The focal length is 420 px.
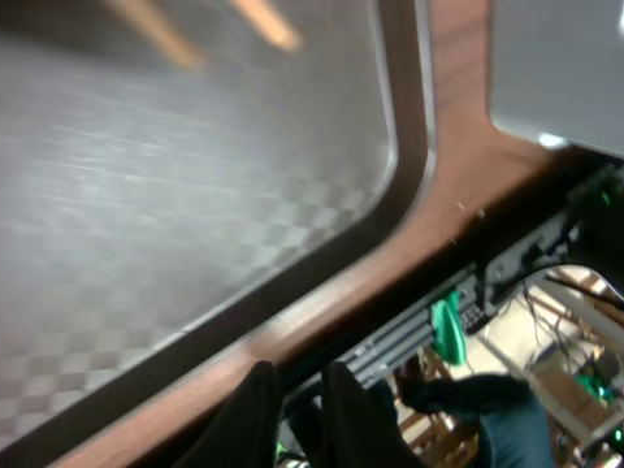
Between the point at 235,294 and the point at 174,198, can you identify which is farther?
the point at 235,294

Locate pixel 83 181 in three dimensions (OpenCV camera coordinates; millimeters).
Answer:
(-79, -18, 142)

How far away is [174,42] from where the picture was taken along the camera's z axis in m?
0.133

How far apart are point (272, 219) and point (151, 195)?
0.187 feet

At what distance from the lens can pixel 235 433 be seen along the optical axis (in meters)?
0.062

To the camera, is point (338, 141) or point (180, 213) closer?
point (180, 213)

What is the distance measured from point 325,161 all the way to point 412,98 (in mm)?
47

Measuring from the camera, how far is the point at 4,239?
0.456 ft

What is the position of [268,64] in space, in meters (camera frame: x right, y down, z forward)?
(-0.016, -0.062, 0.154)

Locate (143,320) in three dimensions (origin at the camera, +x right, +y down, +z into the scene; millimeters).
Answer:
(-77, 39, 189)

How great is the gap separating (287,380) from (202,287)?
0.103m

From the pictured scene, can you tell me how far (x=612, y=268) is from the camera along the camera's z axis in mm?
282

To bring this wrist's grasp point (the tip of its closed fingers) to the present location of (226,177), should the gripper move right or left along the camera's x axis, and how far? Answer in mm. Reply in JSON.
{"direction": "left", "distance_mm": 30}

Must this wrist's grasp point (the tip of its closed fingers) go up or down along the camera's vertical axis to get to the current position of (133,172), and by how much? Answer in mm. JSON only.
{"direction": "up", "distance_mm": 56}

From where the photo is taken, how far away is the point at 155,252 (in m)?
0.173

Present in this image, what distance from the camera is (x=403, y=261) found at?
0.912 ft

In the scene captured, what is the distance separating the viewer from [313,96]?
0.171 meters

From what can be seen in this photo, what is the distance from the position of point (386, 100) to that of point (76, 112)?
127 millimetres

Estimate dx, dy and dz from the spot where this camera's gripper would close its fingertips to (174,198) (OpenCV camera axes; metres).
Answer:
(-0.049, -0.048, 0.069)

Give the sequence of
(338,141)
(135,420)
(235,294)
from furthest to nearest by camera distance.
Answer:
(135,420) > (235,294) > (338,141)

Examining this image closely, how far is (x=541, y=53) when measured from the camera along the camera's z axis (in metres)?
0.190

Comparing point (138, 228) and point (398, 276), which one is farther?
point (398, 276)

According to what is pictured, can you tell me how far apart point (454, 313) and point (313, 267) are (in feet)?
0.403

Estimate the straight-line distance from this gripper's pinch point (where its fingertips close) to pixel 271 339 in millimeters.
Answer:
161

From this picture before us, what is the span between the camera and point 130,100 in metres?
0.136

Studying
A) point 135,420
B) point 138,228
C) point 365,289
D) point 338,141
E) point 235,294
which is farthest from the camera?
point 365,289

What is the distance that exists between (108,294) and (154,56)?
3.82 inches
